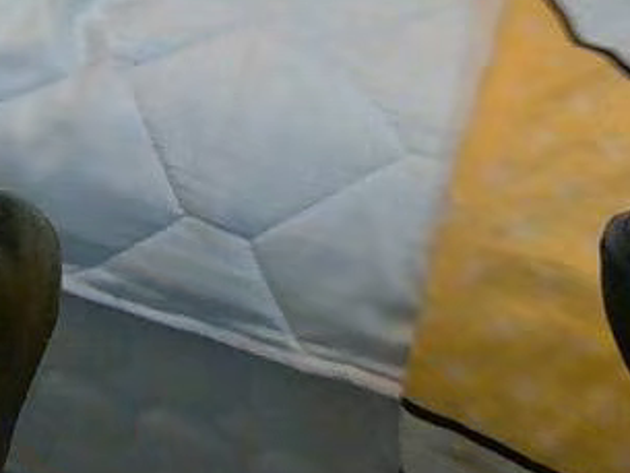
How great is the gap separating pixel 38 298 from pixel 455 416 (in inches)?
11.47

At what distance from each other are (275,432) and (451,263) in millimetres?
129

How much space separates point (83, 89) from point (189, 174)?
7.8 centimetres

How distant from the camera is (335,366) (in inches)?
14.95

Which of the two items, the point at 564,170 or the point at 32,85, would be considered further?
the point at 32,85

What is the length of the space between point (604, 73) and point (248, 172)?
16.7 centimetres

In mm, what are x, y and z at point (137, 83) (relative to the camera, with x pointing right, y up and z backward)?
(-90, 77, -417)

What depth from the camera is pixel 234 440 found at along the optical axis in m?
0.437

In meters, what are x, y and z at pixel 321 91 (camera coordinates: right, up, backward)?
(0.002, 0.069, -0.404)

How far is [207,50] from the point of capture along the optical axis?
1.401ft

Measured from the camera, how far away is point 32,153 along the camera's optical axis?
41.1 centimetres

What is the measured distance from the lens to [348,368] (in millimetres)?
379

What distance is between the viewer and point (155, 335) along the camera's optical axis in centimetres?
41.0

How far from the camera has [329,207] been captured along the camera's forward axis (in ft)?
1.245

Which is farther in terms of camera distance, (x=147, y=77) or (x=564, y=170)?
(x=147, y=77)

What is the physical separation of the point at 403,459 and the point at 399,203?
114 mm

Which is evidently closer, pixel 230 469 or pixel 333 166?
pixel 333 166

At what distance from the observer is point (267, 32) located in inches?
17.17

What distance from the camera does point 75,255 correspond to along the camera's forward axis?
1.340 feet

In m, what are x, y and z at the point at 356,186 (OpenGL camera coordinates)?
(0.018, 0.022, -0.379)

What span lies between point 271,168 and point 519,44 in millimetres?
133
